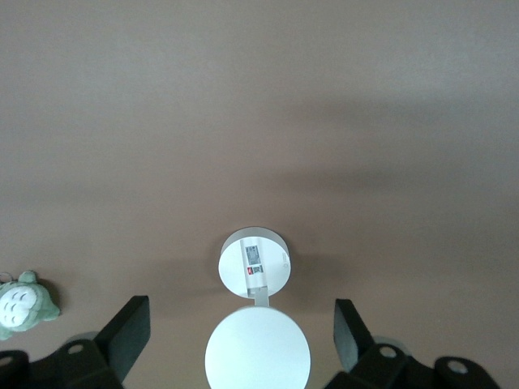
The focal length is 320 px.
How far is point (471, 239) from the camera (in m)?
0.54
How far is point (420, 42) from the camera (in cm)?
43.8
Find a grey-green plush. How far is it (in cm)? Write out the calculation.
Pixel: (24, 303)
Opposite edges: (12, 282), (31, 328)
Span in pixels = √((31 − 12)² + (328 − 282)²) = 50 px
True span ≈ 8.3 cm
Distance from the camera = focal length × true span ÷ span in pixels = 320 × 8.3 ÷ 50 = 53.1 cm
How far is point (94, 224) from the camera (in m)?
0.52
